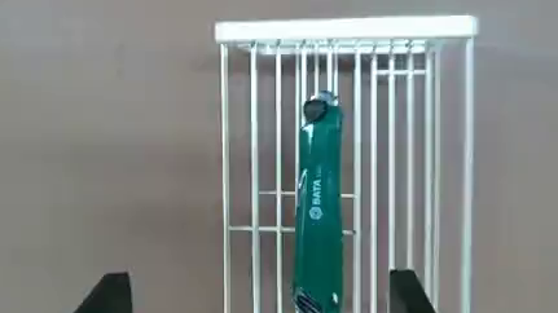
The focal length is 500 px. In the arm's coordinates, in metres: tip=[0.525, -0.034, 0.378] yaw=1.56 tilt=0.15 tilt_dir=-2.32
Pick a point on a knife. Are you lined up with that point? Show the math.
Knife: pixel (319, 210)
Where the gripper would land: (313, 175)
Gap right in the picture ≈ 0.004 m
Gap up in the picture ≈ -0.025 m
Picture right, in the arm's axes = (cos(yaw), sin(yaw)) = (cos(1.56), sin(1.56)) = (0.011, 1.000)
Picture up, in the arm's axes = (-sin(yaw), cos(yaw)) = (-1.000, 0.011)
Move = gap right × picture right + gap up × picture up = 0.004 × (0.011, 1.000) + (-0.025) × (-1.000, 0.011) = (0.025, 0.004) m
New position = tip + move = (0.525, -0.034) + (0.025, 0.004) = (0.550, -0.030) m
Length of the move = √(0.025² + 0.004²) = 0.025 m
Lined up (within 0.02 m)? 0.025 ≥ 0.02, so no
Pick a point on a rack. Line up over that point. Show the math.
Rack: pixel (345, 29)
Where the gripper would land: (313, 175)
Gap right in the picture ≈ 0.024 m
Gap up in the picture ≈ 0.100 m
Picture right, in the arm's axes = (cos(yaw), sin(yaw)) = (cos(1.56), sin(1.56)) = (0.011, 1.000)
Picture up, in the arm's axes = (-sin(yaw), cos(yaw)) = (-1.000, 0.011)
Move = gap right × picture right + gap up × picture up = 0.024 × (0.011, 1.000) + 0.100 × (-1.000, 0.011) = (-0.100, 0.025) m
New position = tip + move = (0.525, -0.034) + (-0.100, 0.025) = (0.425, -0.009) m
Length of the move = √((-0.100)² + 0.025²) = 0.103 m
Lined up to begin with (within 0.02 m)? 0.103 ≥ 0.02, so no
